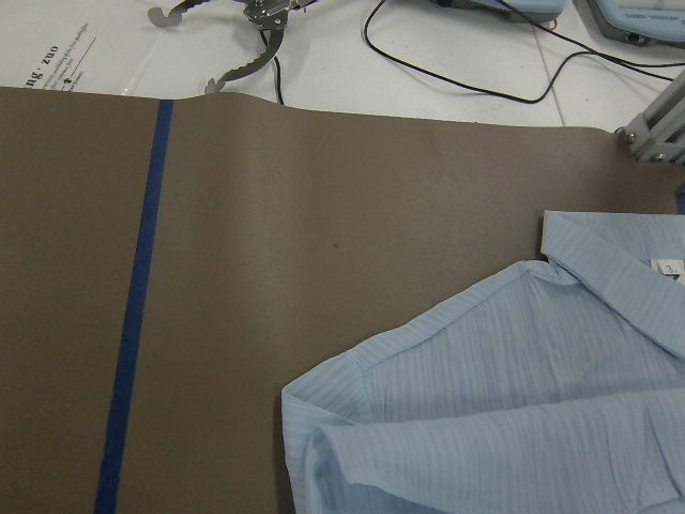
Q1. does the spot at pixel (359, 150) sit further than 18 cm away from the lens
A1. yes

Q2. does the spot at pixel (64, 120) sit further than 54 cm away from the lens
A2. no

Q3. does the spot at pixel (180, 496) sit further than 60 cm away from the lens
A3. no

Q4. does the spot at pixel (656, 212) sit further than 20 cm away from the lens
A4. yes

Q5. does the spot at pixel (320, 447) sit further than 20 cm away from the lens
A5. yes

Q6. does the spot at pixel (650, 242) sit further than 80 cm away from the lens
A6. no

